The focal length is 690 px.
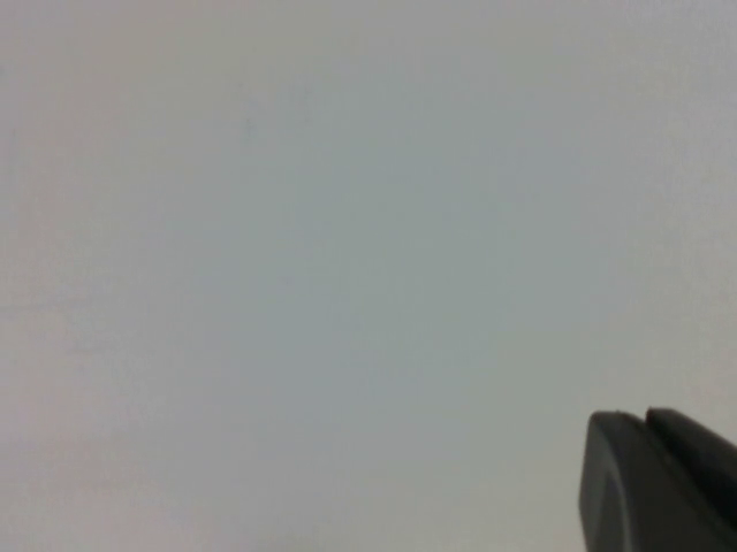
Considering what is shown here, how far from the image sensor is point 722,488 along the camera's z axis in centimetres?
8.7

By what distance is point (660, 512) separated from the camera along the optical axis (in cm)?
7.9

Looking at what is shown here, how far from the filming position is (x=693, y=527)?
0.076 m

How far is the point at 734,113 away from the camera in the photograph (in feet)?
1.089

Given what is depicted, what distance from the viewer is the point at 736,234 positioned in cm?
33.3

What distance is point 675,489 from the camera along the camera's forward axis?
0.276 feet

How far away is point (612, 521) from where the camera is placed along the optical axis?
0.305ft

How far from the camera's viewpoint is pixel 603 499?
99 millimetres
